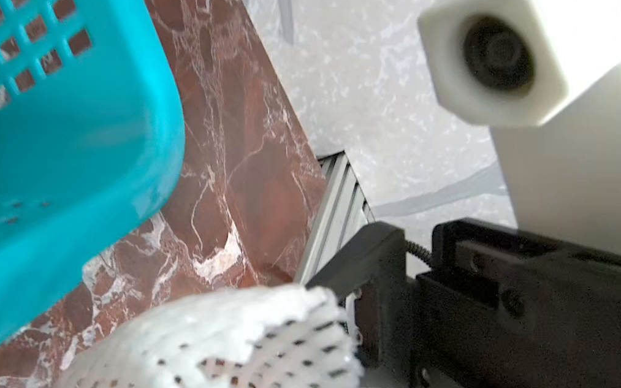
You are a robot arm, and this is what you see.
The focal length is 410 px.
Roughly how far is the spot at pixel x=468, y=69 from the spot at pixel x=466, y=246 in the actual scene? 6.5 cm
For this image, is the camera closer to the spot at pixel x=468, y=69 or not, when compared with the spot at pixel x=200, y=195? yes
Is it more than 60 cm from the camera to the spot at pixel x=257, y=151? no
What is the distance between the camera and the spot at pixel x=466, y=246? 16.5 cm
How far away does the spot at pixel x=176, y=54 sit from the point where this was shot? 30.9 cm
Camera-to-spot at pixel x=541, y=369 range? 13.8 cm
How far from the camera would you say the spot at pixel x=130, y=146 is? 12.2 cm
